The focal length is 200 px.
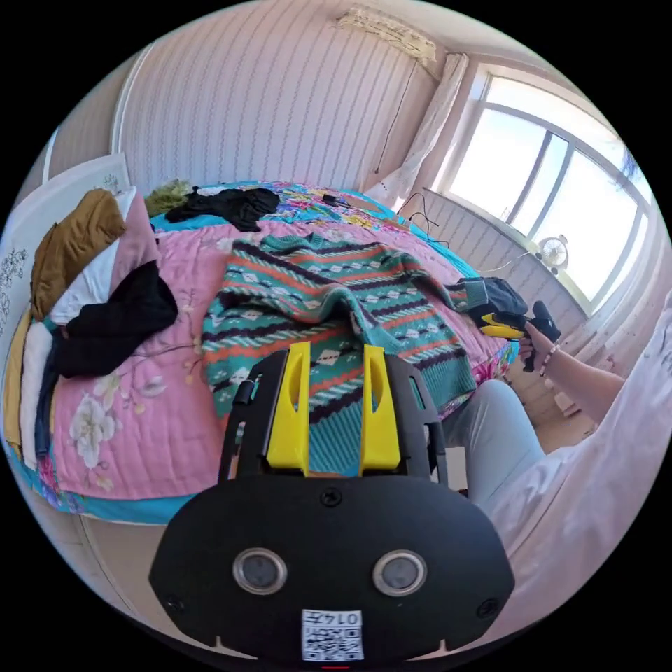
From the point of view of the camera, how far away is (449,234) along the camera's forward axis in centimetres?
149.3

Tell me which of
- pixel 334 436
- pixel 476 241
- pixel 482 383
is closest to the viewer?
pixel 334 436

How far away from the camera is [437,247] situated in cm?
106.3

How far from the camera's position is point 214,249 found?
48.8 centimetres

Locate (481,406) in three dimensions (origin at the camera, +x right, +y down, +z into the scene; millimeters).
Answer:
(388, 171, 440)

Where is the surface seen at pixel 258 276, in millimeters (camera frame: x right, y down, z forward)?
(-191, -158, 428)

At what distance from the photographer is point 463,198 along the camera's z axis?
1.360m

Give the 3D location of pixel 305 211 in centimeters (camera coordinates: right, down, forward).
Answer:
(-17.6, -68.8, 88.3)

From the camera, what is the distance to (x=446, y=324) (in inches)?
19.33

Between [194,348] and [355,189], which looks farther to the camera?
[355,189]

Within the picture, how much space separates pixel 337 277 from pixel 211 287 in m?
0.326

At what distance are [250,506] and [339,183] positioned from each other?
2.209 m

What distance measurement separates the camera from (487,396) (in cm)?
44.6

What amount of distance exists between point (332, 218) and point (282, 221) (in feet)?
0.926

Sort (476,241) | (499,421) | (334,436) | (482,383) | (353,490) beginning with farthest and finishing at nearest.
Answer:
(476,241) > (482,383) > (499,421) > (334,436) > (353,490)

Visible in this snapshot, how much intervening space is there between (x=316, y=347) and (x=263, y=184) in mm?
1595

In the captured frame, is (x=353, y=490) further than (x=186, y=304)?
No

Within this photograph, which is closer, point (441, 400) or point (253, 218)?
point (441, 400)

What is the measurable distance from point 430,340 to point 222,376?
1.434 feet

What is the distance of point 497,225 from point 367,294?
1.655 metres

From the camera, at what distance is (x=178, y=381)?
25.1 cm

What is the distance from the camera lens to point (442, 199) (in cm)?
142.7

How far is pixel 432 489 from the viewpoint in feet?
0.152
